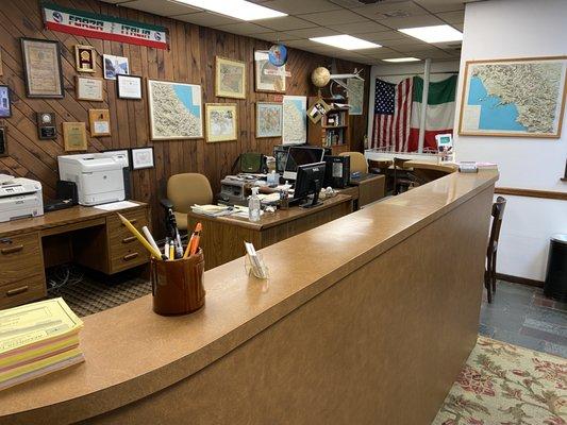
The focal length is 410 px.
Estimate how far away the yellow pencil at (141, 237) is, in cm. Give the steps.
Edges: (117, 213), (161, 259)
Real size across the view ≈ 13.1 cm
Size in pixels = √((161 - 117)² + (259 - 213)²) = 64 px
Distance from the camera = focal length · real size / size in pixels = 410 · 13.1 / 64 = 83.9 cm
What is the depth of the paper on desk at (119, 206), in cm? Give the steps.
Edges: (97, 209), (136, 202)
Real size across the view ≈ 34.6 cm
Size in pixels = √((136 - 97)² + (209 - 202)²) = 40 px
Distance from the camera = focal length · real size / size in pixels = 410 · 34.6 / 40 = 354.6 cm
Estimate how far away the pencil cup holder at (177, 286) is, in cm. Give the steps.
Edges: (200, 249), (156, 313)
Real size across the view ≈ 15.0 cm
Size in pixels = √((200 - 156)² + (313 - 249)²) = 78 px
Distance from the camera = focal length · real size / size in pixels = 410 · 15.0 / 78 = 78.8 cm
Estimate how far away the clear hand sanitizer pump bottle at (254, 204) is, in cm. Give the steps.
Edges: (254, 186), (254, 221)
Real size across the view ≈ 25.8 cm
Size in pixels = 221 - 186 = 35 px
Distance from the camera = focal length · real size / size in pixels = 410 · 25.8 / 35 = 302.2 cm
